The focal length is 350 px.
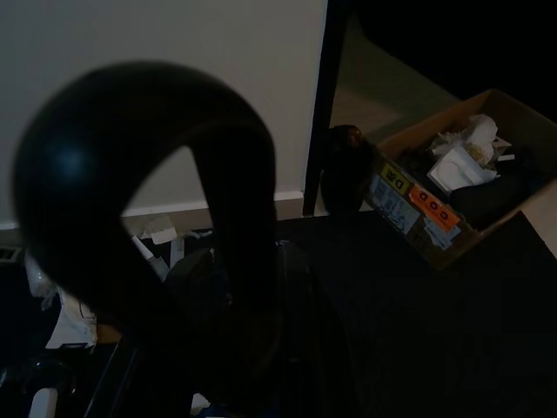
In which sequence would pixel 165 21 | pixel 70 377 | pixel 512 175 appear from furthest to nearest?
1. pixel 512 175
2. pixel 70 377
3. pixel 165 21

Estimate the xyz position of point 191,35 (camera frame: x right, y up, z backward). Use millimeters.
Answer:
(-123, 239, -501)

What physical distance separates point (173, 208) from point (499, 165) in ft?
2.611

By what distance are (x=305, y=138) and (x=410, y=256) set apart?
0.370 meters

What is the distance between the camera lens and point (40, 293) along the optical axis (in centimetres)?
72.0

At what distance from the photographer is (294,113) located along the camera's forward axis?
0.647 metres

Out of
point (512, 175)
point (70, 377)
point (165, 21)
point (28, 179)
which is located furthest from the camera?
point (512, 175)

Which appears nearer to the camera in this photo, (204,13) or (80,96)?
(80,96)

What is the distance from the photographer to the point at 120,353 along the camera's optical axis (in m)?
0.069

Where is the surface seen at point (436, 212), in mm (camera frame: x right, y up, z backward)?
(318, -20, -702)

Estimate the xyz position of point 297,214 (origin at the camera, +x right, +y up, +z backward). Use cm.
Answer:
(4.8, -2.9, -86.6)

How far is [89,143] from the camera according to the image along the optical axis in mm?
40

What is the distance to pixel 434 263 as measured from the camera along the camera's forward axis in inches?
30.51

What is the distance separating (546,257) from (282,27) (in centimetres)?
78.9

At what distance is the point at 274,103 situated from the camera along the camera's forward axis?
62.1 centimetres

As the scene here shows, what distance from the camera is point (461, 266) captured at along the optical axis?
79.3 cm

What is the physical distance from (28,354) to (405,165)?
85.8 cm

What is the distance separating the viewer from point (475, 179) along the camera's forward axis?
75.1cm

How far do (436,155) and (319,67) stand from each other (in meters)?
0.406

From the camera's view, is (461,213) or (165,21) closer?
(165,21)

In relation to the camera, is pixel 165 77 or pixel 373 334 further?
pixel 373 334

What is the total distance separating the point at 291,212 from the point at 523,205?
19.08 inches

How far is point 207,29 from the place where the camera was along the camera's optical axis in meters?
0.499
